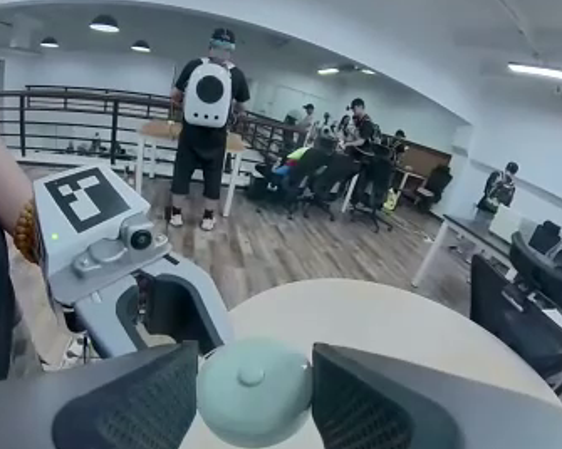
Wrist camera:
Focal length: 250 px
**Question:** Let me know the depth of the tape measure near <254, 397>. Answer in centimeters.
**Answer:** 9.8 centimeters

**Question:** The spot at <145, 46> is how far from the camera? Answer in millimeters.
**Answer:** 3561 millimeters

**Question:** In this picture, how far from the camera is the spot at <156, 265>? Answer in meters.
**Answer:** 0.192 meters

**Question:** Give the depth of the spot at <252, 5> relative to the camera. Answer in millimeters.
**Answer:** 2445 millimeters

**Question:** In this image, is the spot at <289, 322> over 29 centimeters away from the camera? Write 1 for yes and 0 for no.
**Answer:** 1

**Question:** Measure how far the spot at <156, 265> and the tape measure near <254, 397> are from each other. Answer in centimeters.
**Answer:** 13.8 centimeters

